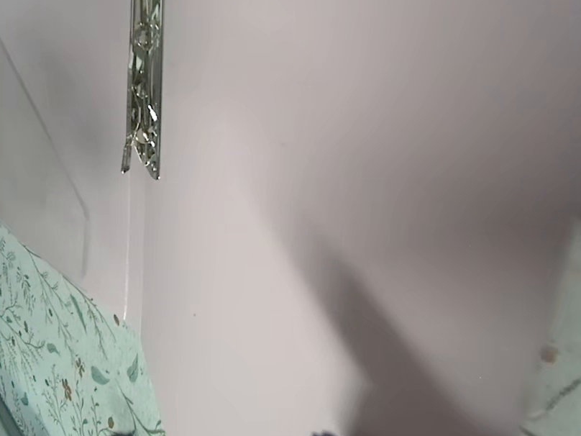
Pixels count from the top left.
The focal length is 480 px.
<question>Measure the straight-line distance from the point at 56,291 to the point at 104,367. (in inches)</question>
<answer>3.5 inches</answer>
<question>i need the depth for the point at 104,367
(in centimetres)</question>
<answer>35.1 centimetres</answer>
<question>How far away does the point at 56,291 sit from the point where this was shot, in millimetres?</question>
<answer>396 millimetres</answer>
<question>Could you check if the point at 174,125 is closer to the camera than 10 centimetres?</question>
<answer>no</answer>
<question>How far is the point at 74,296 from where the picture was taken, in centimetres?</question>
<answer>37.2 centimetres</answer>
